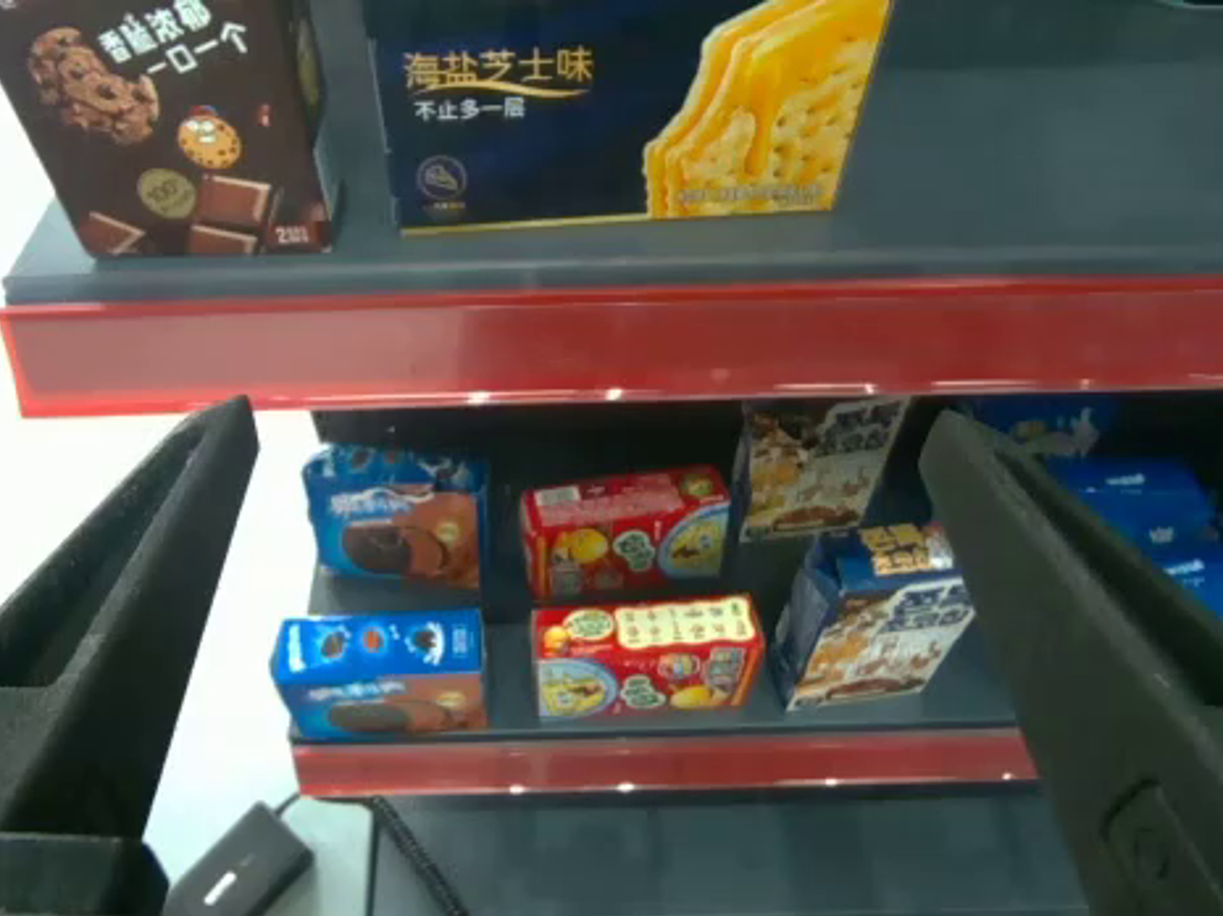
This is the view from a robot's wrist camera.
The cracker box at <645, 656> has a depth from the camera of 546 mm.
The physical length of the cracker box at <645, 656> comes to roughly 142 mm.
